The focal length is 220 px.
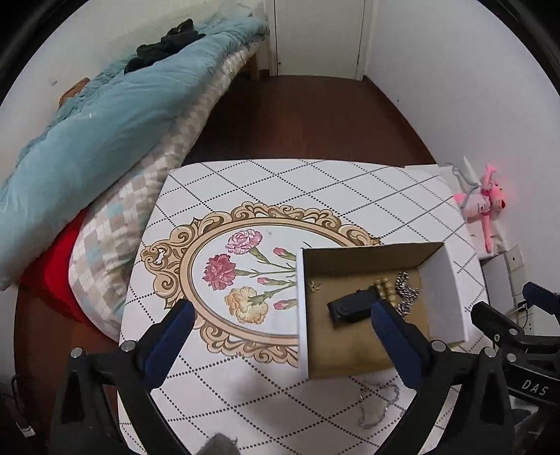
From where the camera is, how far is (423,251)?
0.215m

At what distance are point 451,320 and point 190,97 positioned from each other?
26.66 inches

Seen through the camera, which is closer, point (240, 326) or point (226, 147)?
point (240, 326)

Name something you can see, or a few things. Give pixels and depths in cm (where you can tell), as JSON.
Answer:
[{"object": "blue duvet", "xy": [105, 116]}, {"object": "thin silver chain", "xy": [378, 406]}, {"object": "tan bead bracelet", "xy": [383, 294]}, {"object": "open cardboard box", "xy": [301, 315], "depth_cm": 17.1}, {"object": "black band", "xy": [350, 308]}]

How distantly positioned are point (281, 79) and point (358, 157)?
4.130ft

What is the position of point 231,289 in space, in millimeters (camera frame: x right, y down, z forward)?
(-61, 64, 256)

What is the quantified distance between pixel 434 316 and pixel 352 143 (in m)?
1.101

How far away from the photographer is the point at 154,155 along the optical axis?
0.385 meters

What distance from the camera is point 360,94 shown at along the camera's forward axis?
57.62 inches

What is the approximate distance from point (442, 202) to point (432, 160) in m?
0.904

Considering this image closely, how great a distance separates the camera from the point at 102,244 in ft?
0.879

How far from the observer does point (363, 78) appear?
5.376 ft

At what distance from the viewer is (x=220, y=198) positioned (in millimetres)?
327

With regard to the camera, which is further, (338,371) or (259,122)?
(259,122)

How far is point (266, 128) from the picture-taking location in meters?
1.152

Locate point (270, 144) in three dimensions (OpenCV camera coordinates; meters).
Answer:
(-0.057, -0.500, 1.076)

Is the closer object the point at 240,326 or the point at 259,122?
the point at 240,326

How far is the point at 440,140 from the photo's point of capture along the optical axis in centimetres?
82.2
